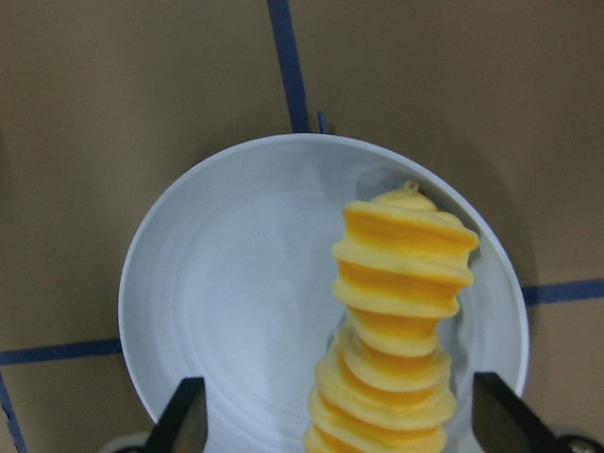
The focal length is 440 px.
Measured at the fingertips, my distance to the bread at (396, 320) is 4 centimeters.
